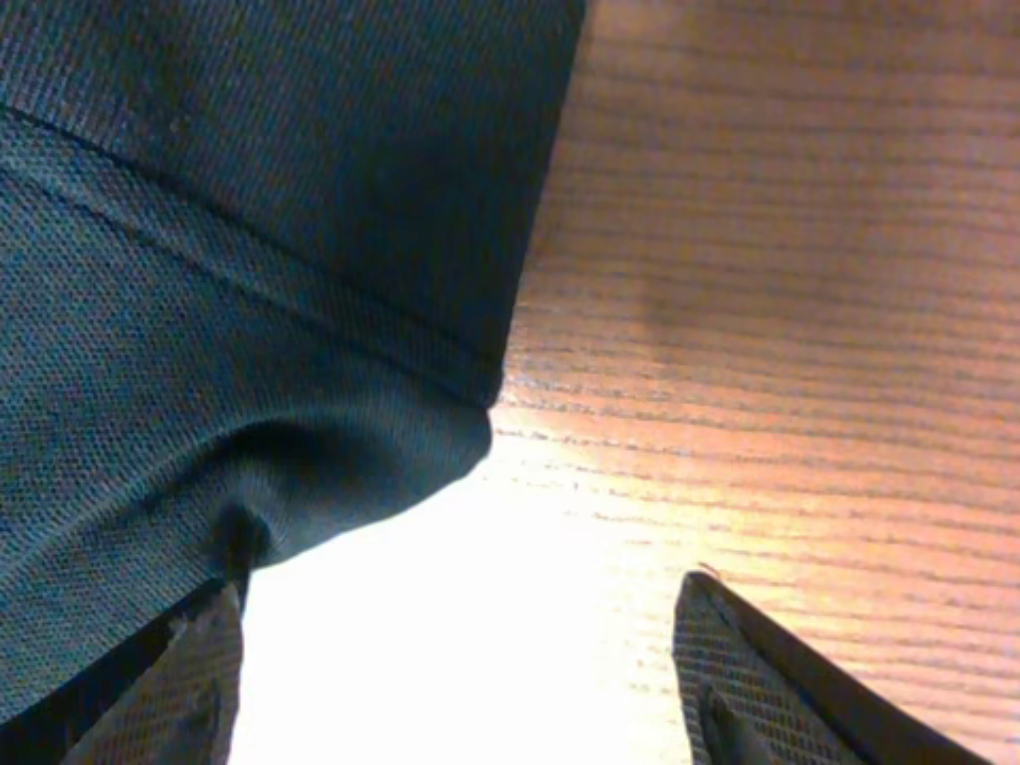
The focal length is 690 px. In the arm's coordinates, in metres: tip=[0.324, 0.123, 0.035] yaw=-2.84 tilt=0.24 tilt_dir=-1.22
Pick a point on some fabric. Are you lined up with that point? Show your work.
Fabric: at (154, 215)
Spot straight below the gripper: (455, 507)
Offset right in the image ≈ -0.040 m
Offset up in the image ≈ 0.056 m
Image right, in the arm's axes = (cos(yaw), sin(yaw)) = (cos(-2.84), sin(-2.84)) = (-0.955, -0.297)
Image up, in the arm's axes = (-sin(yaw), cos(yaw)) = (0.297, -0.955)
Move = offset right × image right + offset up × image up = -0.040 × (-0.955, -0.297) + 0.056 × (0.297, -0.955) = (0.055, -0.042) m
New position = tip + move = (0.324, 0.123) + (0.055, -0.042) = (0.379, 0.081) m
Distance to move = √(0.055² + (-0.042)²) = 0.069 m
Lined up (within 0.02 m)? 0.069 ≥ 0.02, so no
